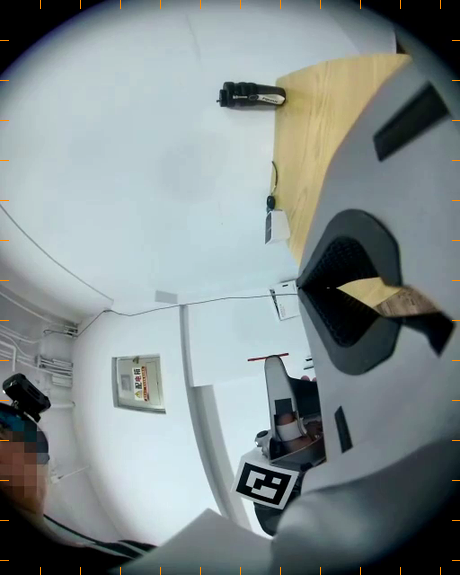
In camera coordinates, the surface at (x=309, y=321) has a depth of 3.3 inches.
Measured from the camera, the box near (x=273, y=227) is 18.8 inches away.
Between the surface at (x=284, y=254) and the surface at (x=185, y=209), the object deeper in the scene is the surface at (x=284, y=254).
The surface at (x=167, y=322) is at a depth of 39.7 inches.
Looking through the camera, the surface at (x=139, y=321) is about 40.9 inches away.
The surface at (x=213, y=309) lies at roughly 42.4 inches from the camera.
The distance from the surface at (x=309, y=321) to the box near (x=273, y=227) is 18.8 inches.
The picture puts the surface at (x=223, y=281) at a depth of 43.0 inches.
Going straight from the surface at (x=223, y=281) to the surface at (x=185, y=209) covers 24.9 inches.
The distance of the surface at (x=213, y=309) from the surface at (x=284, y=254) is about 27.2 inches.
